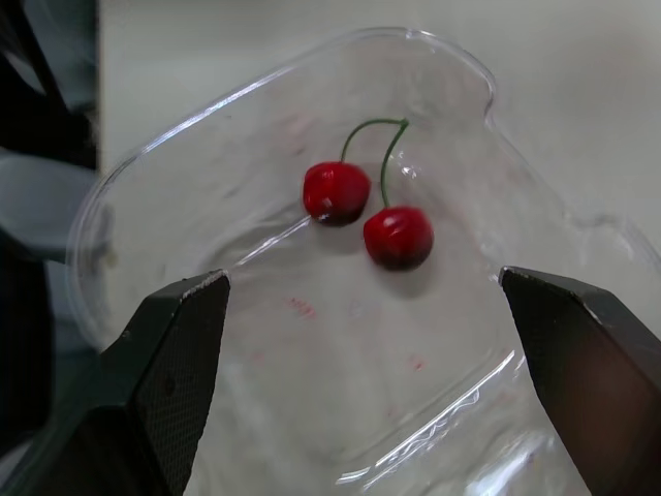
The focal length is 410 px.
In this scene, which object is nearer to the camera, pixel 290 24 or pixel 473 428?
pixel 473 428

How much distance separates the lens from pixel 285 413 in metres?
0.177

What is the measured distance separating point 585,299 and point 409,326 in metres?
0.116

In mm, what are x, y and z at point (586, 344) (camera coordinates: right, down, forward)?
(43, 16, 68)

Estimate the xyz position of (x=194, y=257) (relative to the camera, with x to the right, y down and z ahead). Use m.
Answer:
(-0.067, 0.003, 0.197)

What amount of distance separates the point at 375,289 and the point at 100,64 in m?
0.206

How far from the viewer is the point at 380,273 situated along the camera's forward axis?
191 mm

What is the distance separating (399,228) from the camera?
17.2 cm

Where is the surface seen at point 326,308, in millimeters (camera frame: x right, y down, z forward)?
(-2, 27, 189)

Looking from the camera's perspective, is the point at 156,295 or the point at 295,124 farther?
the point at 295,124

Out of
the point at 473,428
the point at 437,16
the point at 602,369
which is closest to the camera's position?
the point at 602,369

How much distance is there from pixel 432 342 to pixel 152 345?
0.143 meters

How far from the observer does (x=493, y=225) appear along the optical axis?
0.193 metres

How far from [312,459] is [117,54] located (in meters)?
0.243

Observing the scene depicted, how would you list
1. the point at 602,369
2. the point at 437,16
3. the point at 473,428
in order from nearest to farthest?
the point at 602,369
the point at 473,428
the point at 437,16

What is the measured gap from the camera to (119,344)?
6.4 centimetres

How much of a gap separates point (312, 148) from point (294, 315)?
0.280ft

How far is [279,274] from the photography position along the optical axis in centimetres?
19.4

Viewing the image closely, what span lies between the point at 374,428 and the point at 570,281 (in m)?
0.119

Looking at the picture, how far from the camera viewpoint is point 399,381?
0.586 ft

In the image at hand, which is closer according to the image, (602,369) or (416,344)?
(602,369)

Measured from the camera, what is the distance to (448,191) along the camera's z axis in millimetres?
198

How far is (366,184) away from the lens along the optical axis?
190 millimetres
